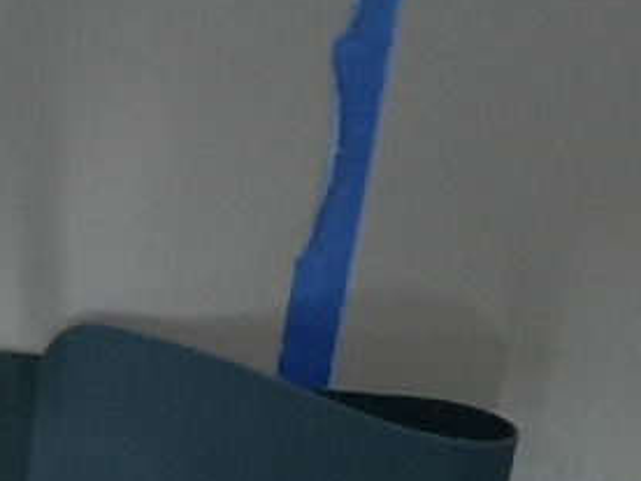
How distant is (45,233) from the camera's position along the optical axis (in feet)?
0.651

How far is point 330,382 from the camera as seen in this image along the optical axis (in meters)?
0.202

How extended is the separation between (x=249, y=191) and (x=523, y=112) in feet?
0.161

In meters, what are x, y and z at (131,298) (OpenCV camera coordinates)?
(-0.036, 0.011, 0.201)

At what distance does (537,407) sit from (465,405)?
0.013m

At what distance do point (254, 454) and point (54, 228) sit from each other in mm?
56

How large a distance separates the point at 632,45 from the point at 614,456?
0.242 feet

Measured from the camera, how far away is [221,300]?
20.0 cm

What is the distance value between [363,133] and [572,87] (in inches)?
1.40

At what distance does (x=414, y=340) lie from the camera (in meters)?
0.200

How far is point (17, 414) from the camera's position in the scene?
20.4 cm

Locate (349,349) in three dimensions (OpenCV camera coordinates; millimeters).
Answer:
(5, 20, 201)

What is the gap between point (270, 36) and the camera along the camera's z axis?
0.621 ft

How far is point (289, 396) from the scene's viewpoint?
0.622ft

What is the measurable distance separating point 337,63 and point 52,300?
6.9 centimetres

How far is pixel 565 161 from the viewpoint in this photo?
192 millimetres

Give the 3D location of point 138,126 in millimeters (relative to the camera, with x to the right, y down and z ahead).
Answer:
(-33, -21, 194)

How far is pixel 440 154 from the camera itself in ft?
0.632
